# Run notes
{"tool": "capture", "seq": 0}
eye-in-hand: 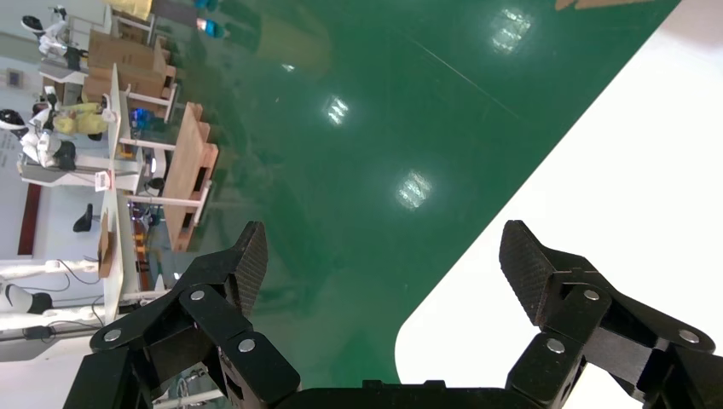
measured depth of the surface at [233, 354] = 0.08m.
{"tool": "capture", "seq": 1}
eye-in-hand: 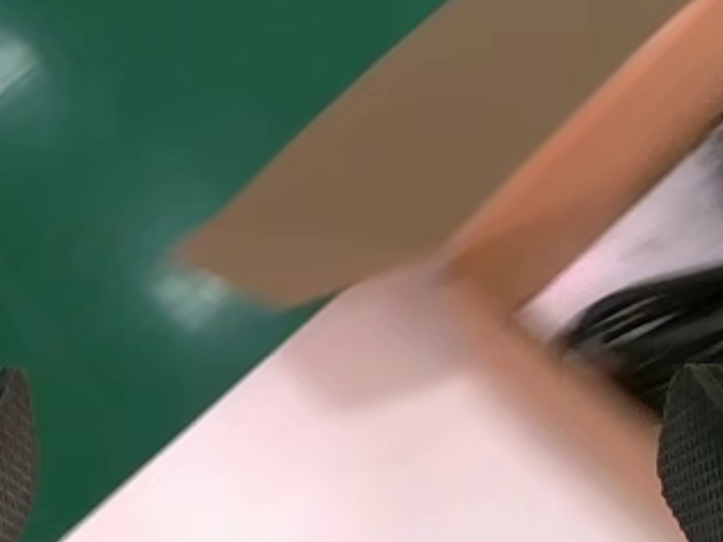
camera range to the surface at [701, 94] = 0.37m.
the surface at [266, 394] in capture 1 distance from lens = 0.36m.
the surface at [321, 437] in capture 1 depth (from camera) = 0.34m.
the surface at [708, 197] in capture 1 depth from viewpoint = 0.37m.
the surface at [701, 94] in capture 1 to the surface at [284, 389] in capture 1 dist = 0.18m.
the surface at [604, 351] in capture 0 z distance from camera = 0.10m.
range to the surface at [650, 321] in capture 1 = 0.34m.
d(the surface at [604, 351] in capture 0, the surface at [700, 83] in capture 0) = 0.22m.
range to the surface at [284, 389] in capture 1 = 0.36m.
